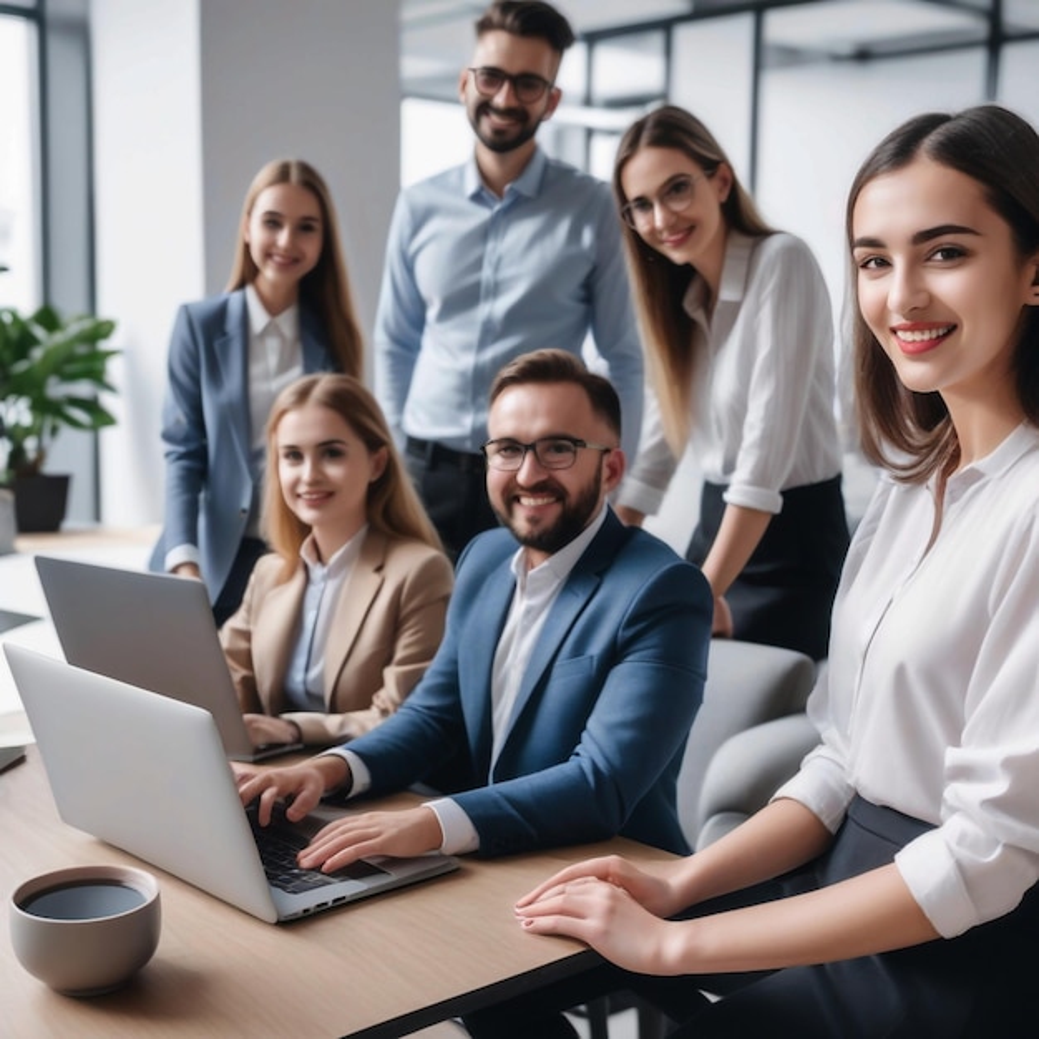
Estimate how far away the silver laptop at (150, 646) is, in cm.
176.8
